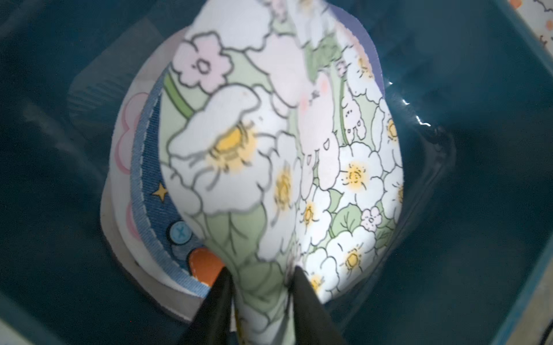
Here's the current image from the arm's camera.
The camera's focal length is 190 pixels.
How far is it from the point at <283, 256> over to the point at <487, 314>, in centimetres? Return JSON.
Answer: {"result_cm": 11.9}
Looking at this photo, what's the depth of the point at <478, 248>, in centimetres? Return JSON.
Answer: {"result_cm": 12.1}
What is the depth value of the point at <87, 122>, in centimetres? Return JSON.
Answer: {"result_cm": 12.8}
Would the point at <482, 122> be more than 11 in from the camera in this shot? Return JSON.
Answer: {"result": false}
